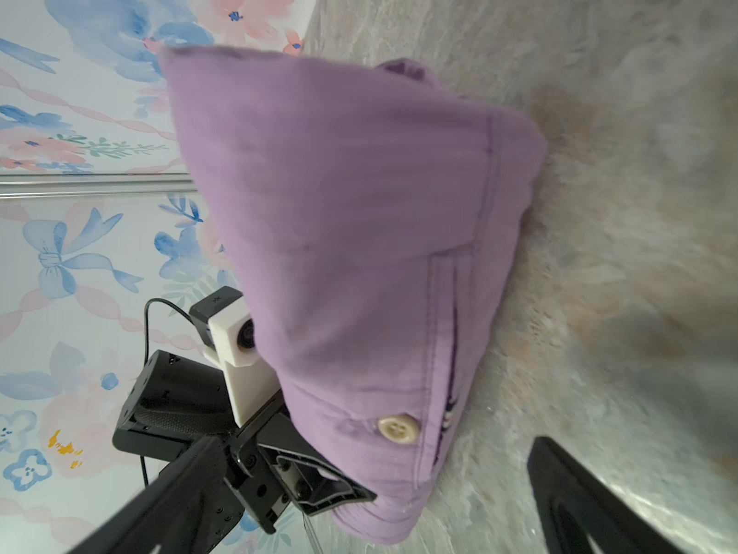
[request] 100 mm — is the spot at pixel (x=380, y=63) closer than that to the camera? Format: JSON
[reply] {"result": false}
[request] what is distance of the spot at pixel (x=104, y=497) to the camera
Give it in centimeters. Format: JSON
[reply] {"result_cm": 60.1}
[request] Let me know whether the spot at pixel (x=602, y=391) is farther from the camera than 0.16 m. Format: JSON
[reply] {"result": false}
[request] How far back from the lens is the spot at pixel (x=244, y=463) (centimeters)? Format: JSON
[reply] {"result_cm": 19.7}
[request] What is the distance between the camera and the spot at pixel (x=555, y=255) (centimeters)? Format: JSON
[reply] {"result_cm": 10.9}
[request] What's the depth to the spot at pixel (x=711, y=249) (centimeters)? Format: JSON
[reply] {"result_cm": 7.3}
